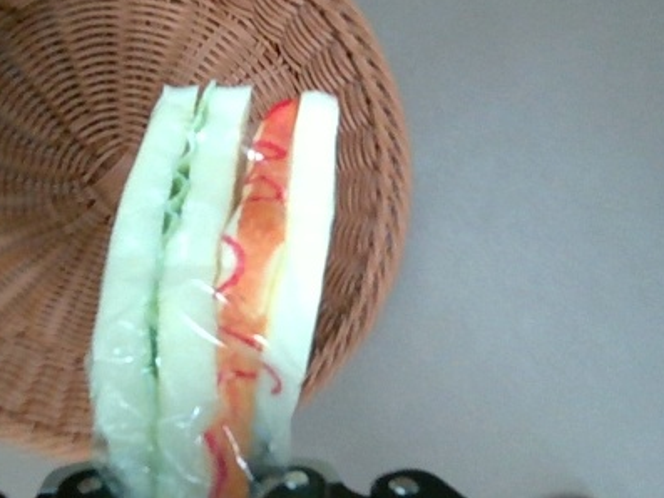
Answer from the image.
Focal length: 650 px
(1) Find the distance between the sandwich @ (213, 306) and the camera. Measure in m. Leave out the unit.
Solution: 0.132
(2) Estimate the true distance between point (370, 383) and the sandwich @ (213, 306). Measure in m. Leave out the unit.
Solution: 0.283
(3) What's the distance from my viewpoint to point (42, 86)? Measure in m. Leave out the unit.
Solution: 0.330
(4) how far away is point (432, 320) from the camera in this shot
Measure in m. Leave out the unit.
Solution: 0.396
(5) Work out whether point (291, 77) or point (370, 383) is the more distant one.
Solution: point (370, 383)
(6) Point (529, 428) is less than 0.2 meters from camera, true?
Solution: Nope.
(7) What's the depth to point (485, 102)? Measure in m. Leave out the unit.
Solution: 0.370
